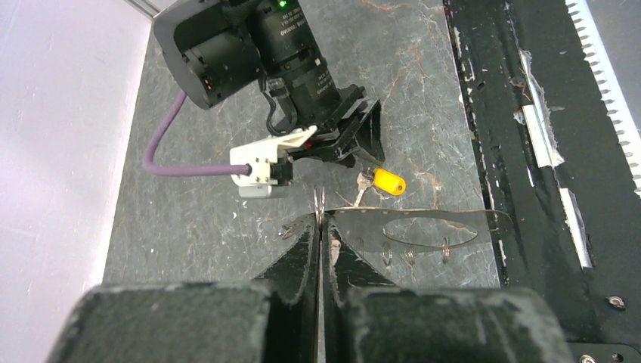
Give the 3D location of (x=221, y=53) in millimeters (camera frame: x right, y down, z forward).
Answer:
(-76, -95, 239)

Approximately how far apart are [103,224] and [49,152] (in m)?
0.171

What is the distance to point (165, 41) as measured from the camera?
225 millimetres

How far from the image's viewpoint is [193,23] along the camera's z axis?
0.223m

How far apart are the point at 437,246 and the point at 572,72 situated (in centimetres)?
22.3

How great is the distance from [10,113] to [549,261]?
0.864 metres

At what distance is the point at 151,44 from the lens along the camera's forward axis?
0.828 meters

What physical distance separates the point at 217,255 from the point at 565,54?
51.0 centimetres

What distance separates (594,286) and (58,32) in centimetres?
98.9

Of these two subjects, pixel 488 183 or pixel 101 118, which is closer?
pixel 488 183

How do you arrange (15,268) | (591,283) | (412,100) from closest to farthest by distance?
1. (591,283)
2. (412,100)
3. (15,268)

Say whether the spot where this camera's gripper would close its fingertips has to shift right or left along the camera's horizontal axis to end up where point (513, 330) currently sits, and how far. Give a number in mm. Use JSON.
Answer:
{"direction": "right", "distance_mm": 20}

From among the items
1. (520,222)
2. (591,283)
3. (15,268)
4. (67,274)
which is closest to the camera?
(591,283)

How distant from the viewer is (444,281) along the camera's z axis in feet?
1.095

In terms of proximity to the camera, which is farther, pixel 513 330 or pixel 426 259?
pixel 426 259

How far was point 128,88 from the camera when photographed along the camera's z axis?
798 millimetres

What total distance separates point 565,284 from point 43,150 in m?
0.845

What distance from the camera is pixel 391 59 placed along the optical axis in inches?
17.47

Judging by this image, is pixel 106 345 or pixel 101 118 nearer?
pixel 106 345

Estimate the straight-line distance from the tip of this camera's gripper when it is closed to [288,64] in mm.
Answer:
176

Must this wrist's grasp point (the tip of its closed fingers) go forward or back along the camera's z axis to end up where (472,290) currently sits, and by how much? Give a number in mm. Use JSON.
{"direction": "back", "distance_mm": 116}

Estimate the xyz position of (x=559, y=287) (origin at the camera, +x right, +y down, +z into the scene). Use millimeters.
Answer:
(205, 92, 283)

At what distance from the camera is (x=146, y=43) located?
0.860 m

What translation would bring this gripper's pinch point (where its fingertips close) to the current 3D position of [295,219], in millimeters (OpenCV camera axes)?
(-40, 32, 297)

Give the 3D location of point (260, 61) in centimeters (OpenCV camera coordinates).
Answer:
(-5.5, -10.3, 27.7)

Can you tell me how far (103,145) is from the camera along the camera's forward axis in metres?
0.724

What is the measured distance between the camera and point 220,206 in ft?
1.739
